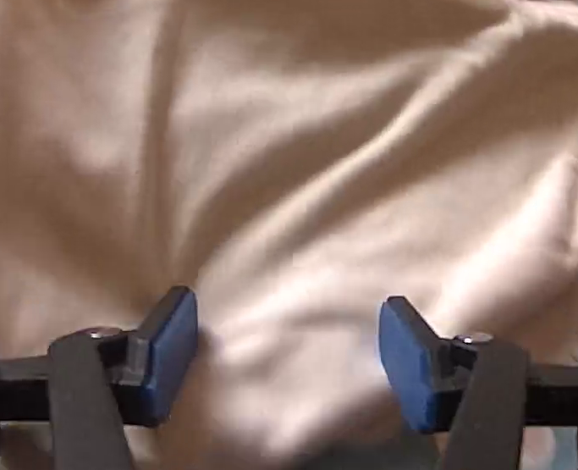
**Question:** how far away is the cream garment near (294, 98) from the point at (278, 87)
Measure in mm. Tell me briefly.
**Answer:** Just about 6 millimetres.

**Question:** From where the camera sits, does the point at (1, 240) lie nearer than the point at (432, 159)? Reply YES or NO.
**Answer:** YES

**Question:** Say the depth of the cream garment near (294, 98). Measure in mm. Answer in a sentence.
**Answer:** It's roughly 198 millimetres from the lens.

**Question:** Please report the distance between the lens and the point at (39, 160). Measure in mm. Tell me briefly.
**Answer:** 150 millimetres or so.

